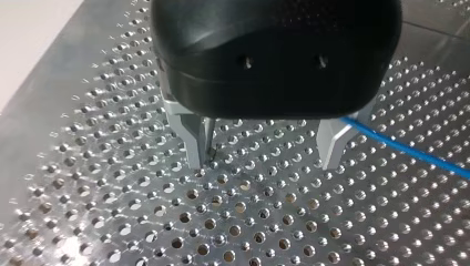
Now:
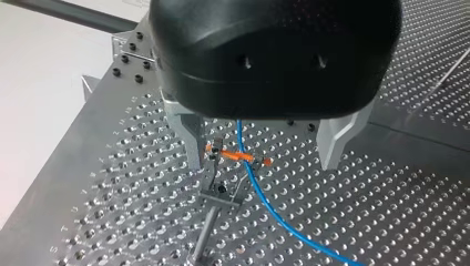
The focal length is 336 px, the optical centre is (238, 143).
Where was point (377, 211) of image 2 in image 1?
[414, 116]
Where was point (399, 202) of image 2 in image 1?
[442, 109]
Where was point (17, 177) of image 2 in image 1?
[17, 67]
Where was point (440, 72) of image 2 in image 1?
out of view
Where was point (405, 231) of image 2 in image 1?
[446, 138]
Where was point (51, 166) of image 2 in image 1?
[51, 56]
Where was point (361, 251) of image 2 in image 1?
[393, 155]
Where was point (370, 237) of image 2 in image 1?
[404, 142]
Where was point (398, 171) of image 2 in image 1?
[443, 76]
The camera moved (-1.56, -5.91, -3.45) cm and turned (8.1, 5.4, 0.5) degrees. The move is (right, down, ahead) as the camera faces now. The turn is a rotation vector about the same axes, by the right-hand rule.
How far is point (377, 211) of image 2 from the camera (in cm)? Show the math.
Same point in image 1: (414, 116)
Lens distortion: small
With the camera's turn undone = (414, 116) rotated by (-8.1, -5.4, -0.5) degrees = (375, 162)
Shift in y = 162 − 211 = -49 px
Pixels from centre = 162 − 143 = 19 px
Depth = (focal length × move down − pixels from centre × move ahead) / shift = (336 × (-5.91) − 19 × (-3.45)) / (-49) = (-1985.76 − (-65.55)) / (-49) = -1920.21 / (-49) = 39.2 cm
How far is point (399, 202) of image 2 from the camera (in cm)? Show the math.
Same point in image 1: (442, 109)
Lens distortion: small
With the camera's turn undone = (442, 109) rotated by (-8.1, -5.4, -0.5) degrees = (400, 156)
Shift in y = 156 − 202 = -46 px
Pixels from centre = 156 − 143 = 13 px
Depth = (focal length × move down − pixels from centre × move ahead) / shift = (336 × (-5.91) − 13 × (-3.45)) / (-46) = (-1985.76 − (-44.85)) / (-46) = -1940.91 / (-46) = 42.2 cm
